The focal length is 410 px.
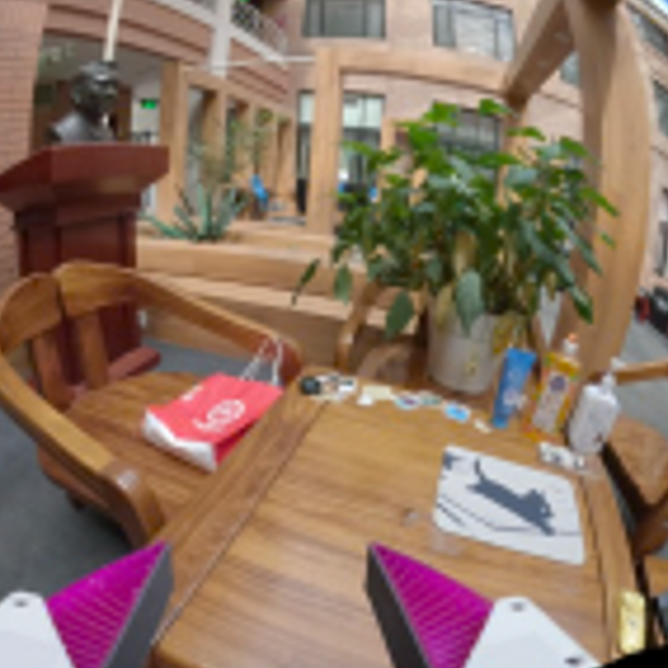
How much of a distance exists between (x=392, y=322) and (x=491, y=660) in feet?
3.610

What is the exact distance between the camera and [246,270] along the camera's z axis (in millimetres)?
2436

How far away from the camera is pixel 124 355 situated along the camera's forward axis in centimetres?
186.7

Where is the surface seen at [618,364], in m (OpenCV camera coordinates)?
(0.574, 0.031, 0.667)

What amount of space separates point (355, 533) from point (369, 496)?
77 mm

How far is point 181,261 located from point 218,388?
5.892 feet

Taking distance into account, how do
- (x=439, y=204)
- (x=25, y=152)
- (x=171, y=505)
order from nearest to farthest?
1. (x=171, y=505)
2. (x=439, y=204)
3. (x=25, y=152)

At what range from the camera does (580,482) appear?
62.4 centimetres

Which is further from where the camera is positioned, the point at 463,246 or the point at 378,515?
the point at 463,246

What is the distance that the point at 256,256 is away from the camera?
7.895 feet

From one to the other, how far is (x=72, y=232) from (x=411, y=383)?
1359 mm

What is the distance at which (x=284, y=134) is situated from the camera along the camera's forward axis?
23.741ft

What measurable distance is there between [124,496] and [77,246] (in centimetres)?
125.5

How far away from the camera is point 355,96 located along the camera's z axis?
6282mm

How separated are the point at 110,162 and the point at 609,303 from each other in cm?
215.2

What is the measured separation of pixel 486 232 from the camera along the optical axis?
1.162 meters

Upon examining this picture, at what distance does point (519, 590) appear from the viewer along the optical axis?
1.322 ft

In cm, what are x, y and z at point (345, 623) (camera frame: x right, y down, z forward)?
(2.3, 29.3, 34.8)

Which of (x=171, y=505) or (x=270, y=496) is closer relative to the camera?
(x=270, y=496)

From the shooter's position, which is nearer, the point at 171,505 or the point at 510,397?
the point at 171,505

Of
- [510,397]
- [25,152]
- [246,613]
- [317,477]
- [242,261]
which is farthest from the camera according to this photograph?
[242,261]

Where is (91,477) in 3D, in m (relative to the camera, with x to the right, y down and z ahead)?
(-0.365, 0.210, 0.519)

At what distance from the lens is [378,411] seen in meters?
0.760
